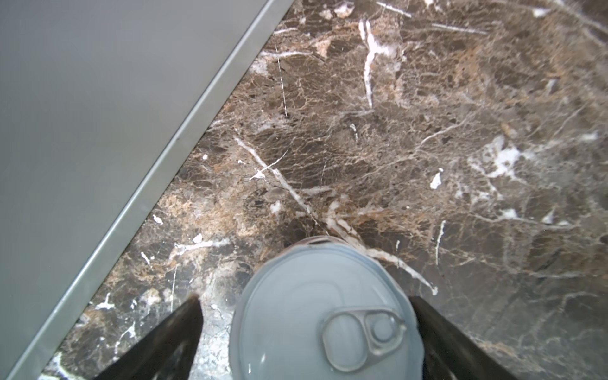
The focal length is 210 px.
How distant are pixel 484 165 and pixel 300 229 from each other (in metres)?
0.133

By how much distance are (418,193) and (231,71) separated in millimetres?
161

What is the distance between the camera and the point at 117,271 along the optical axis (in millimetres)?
159

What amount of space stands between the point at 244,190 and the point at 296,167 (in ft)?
0.138

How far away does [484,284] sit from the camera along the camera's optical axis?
13.4cm

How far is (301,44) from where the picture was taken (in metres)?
0.174

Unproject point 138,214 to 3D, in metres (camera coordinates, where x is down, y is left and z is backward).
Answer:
(0.018, 0.121, -0.155)

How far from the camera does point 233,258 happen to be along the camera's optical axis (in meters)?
0.152

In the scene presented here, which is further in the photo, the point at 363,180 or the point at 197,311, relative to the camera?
the point at 363,180

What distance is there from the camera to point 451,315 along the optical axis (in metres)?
0.133

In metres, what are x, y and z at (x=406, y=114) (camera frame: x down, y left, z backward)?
(-0.051, -0.075, -0.157)

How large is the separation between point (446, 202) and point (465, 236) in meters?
0.024

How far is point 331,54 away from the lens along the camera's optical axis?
17.0 cm

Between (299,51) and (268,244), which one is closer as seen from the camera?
(268,244)

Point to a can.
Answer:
(325, 328)

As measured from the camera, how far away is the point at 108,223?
0.463ft

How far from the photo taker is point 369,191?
5.91 inches
